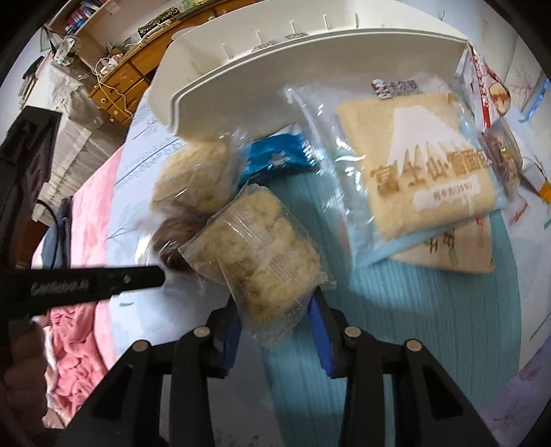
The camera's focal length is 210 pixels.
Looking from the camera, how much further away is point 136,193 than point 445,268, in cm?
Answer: Around 12.2 cm.
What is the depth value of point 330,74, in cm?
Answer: Around 12.5 cm.
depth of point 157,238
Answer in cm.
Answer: Around 15.6 cm.
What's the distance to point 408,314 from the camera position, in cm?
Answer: Around 11.9 cm.
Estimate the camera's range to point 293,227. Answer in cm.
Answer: Around 12.2 cm.
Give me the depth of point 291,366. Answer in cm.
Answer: Around 13.2 cm.
